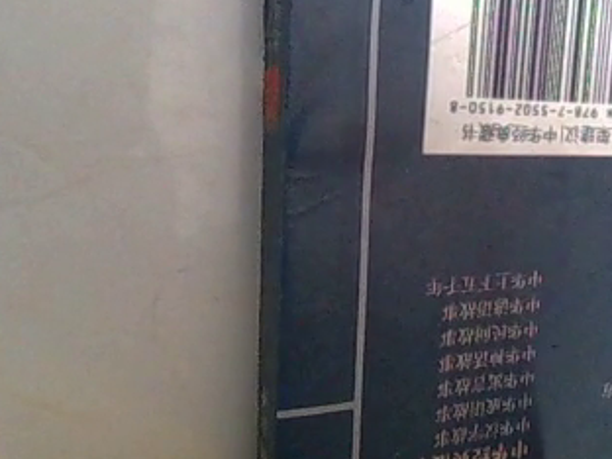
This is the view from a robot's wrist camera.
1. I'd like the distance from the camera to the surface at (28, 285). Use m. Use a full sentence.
Looking through the camera, the surface at (28, 285) is about 0.079 meters away.
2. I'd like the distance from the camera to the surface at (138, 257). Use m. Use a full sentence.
Looking through the camera, the surface at (138, 257) is about 0.080 meters away.
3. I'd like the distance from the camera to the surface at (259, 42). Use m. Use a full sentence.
Looking through the camera, the surface at (259, 42) is about 0.079 meters away.
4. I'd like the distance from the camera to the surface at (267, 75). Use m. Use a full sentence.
Looking through the camera, the surface at (267, 75) is about 0.079 meters away.
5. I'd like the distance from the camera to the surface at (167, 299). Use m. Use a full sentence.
Looking through the camera, the surface at (167, 299) is about 0.082 meters away.
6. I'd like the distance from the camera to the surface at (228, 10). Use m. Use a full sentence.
Looking through the camera, the surface at (228, 10) is about 0.079 meters away.
